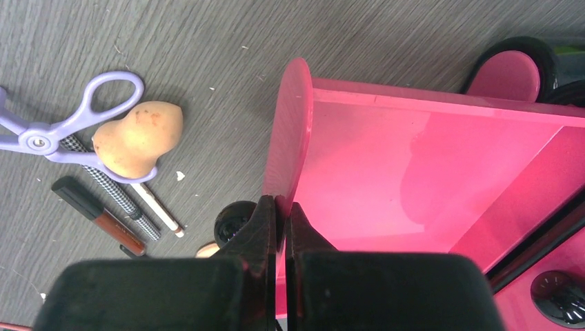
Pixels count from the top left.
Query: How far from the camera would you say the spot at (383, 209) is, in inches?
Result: About 7.5 in
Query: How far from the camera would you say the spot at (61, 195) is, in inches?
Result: About 8.4 in
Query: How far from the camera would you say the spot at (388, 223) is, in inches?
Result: About 7.8 in
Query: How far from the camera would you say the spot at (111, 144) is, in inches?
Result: About 6.8 in
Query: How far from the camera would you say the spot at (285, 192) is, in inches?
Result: About 4.5 in
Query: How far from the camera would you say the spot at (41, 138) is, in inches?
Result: About 6.8 in
